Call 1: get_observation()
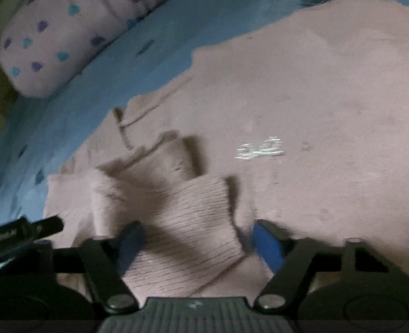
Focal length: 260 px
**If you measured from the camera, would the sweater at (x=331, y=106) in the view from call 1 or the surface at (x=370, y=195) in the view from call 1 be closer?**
surface at (x=370, y=195) in the view from call 1

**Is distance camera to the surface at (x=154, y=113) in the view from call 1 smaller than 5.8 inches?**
nope

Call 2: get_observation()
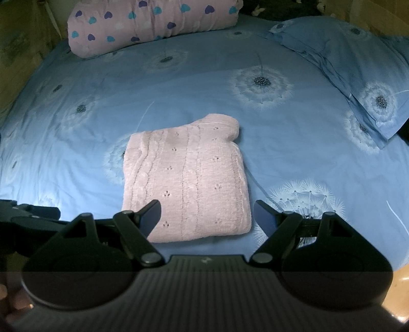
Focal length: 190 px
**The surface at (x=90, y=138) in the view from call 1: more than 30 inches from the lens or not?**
nope

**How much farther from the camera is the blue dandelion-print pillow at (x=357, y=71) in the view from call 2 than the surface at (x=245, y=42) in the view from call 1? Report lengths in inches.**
4.9

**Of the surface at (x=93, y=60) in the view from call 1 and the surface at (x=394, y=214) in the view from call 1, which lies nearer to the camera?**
surface at (x=394, y=214) in the view from call 1

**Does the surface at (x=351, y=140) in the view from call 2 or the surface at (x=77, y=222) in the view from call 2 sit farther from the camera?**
surface at (x=351, y=140) in the view from call 2

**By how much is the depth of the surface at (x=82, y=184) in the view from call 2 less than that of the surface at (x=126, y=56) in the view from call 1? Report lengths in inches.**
6.4

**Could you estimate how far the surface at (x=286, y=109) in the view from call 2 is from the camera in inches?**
16.7

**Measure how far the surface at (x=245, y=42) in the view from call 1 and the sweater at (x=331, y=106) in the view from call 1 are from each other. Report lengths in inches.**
5.4

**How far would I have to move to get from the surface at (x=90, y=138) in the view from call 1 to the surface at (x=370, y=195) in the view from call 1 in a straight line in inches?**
13.6

